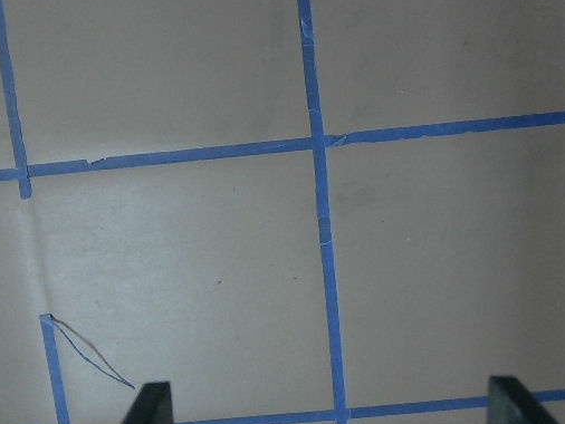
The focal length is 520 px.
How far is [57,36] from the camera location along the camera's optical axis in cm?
41.4

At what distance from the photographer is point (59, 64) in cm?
41.8

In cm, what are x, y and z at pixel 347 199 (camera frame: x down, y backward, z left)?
(-1.1, -43.2, -5.4)

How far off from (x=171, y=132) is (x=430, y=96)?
0.21m

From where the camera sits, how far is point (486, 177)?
0.43m

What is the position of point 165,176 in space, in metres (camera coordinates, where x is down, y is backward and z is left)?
(-0.029, -0.431, 0.097)

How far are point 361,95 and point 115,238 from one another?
236mm

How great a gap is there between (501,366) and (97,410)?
1.177 ft

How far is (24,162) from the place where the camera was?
43.1 centimetres

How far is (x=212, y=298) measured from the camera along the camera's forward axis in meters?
0.45

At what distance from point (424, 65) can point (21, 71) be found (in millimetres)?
325

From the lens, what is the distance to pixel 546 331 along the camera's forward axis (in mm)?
448

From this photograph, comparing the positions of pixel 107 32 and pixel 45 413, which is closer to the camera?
pixel 107 32

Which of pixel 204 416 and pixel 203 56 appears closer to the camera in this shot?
pixel 203 56

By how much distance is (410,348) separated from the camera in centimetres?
45.2

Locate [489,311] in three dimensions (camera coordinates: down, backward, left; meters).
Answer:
(0.086, -0.446, -0.178)

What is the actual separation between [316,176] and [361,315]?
126 millimetres

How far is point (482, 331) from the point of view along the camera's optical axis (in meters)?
0.45

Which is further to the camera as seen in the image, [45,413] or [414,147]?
[45,413]

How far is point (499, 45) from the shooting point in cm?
41.0

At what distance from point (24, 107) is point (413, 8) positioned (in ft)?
1.06
